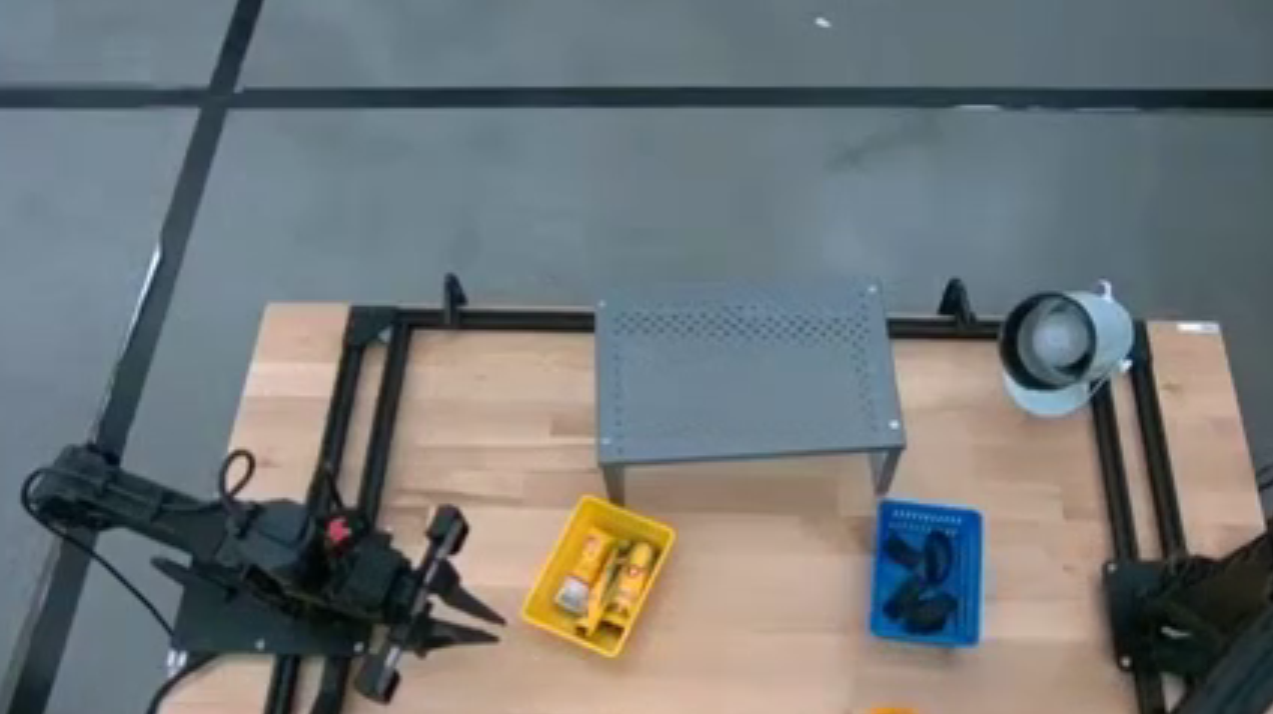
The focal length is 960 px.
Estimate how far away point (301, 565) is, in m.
0.81
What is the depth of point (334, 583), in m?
0.85
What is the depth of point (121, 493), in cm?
89.4
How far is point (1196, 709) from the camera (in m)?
0.65
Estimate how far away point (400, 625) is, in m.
0.84
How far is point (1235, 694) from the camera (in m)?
0.64
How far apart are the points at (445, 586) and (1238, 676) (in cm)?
63.4
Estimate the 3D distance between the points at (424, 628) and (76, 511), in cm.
39.0
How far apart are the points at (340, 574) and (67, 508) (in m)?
0.31
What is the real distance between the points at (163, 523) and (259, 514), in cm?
15.6
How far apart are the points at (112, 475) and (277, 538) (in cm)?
24.5
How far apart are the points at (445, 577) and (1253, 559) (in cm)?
68.7
